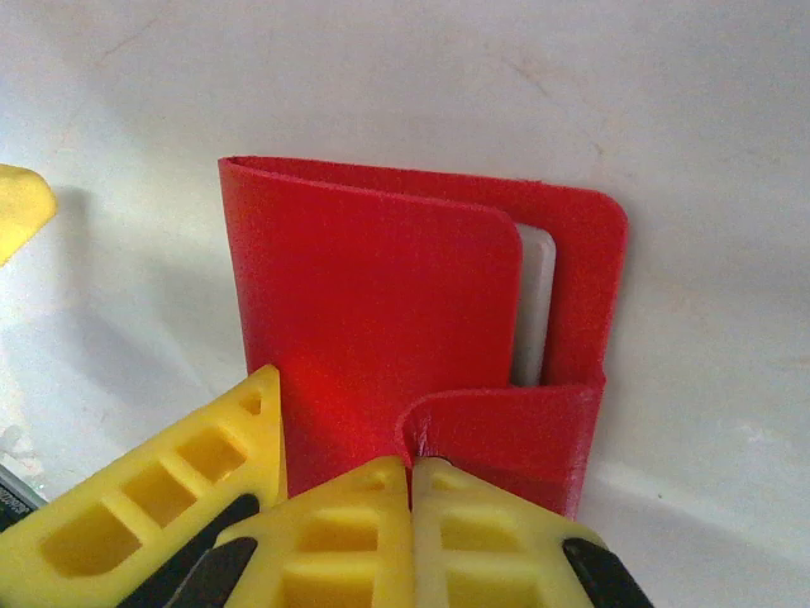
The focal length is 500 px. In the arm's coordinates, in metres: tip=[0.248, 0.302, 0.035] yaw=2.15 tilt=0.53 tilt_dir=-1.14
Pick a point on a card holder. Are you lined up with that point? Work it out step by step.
Card holder: at (377, 275)
Going straight down, the gripper lands at: (459, 420)
Offset right in the picture ≈ -0.012 m
Offset up in the picture ≈ 0.037 m
Picture right, in the arm's axes = (cos(yaw), sin(yaw)) = (cos(2.15), sin(2.15)) = (-0.547, 0.837)
Picture up, in the arm's axes = (-sin(yaw), cos(yaw)) = (-0.837, -0.547)
Move = offset right × picture right + offset up × picture up = -0.012 × (-0.547, 0.837) + 0.037 × (-0.837, -0.547) = (-0.024, -0.030) m
New position = tip + move = (0.248, 0.302) + (-0.024, -0.030) = (0.224, 0.272) m
Distance to move = √((-0.024)² + (-0.030)²) = 0.038 m
Lined up (within 0.02 m)? 0.038 ≥ 0.02, so no
